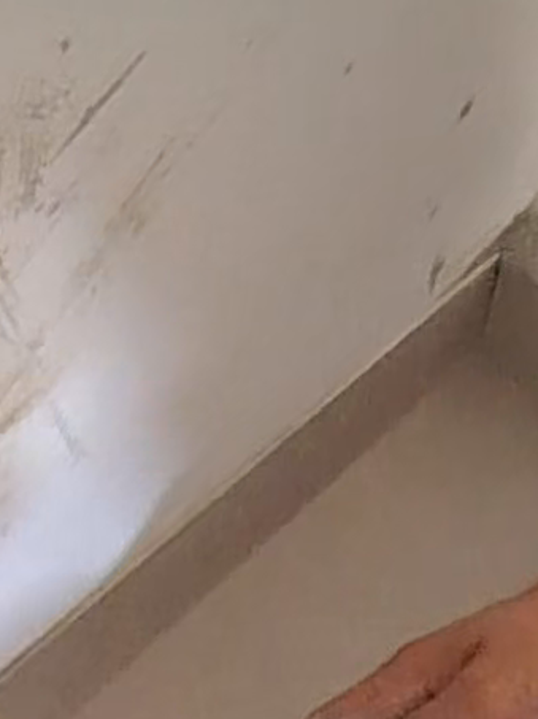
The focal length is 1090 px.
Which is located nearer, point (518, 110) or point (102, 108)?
point (102, 108)

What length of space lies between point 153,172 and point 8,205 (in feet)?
0.18

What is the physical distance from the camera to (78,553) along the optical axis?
0.48 m

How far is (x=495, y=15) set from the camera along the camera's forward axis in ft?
1.53

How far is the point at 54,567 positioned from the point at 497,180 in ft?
0.97

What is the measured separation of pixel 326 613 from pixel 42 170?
1.395 feet

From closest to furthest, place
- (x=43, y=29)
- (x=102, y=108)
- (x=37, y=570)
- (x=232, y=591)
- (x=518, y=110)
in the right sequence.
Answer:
1. (x=43, y=29)
2. (x=102, y=108)
3. (x=37, y=570)
4. (x=518, y=110)
5. (x=232, y=591)

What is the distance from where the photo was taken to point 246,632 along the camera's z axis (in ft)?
2.15

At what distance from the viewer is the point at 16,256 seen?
0.33 meters

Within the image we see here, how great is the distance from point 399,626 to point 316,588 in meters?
0.06

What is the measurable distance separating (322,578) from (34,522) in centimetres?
27.7

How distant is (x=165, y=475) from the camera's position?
1.609 ft

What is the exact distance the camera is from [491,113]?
517 mm

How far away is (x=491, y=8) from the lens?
0.46 meters

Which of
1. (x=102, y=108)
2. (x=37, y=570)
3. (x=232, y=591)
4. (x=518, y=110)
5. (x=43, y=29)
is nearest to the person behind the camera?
(x=43, y=29)

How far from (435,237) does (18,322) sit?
0.27 m

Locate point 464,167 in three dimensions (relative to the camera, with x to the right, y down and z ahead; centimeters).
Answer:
(9.7, -9.5, 53.3)

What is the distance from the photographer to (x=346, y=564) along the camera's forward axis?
0.67 m

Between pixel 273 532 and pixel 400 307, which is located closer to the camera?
pixel 400 307

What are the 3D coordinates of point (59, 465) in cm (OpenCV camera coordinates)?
(-8.0, 4.0, 42.1)

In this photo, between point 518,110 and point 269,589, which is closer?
point 518,110

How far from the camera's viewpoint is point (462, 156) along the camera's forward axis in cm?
52.5

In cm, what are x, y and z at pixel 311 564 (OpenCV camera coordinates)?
(2.6, 12.3, 66.9)
